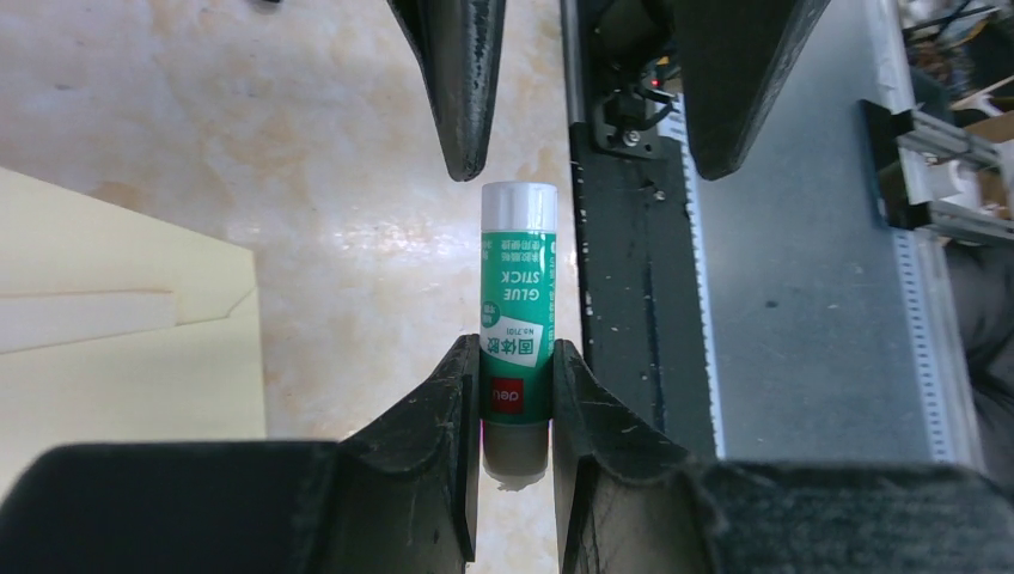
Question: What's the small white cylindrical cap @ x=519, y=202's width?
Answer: Approx. 12mm

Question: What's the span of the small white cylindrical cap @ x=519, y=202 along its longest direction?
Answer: Approx. 18mm

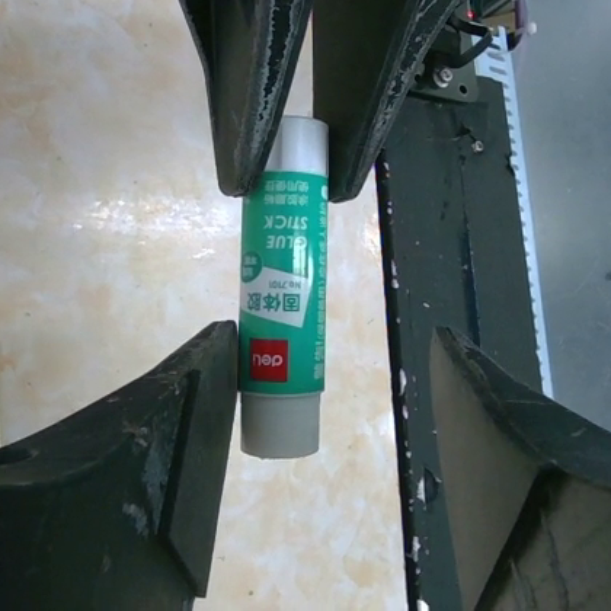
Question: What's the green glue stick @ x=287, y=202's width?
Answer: Approx. 18mm

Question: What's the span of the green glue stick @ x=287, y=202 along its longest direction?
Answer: Approx. 72mm

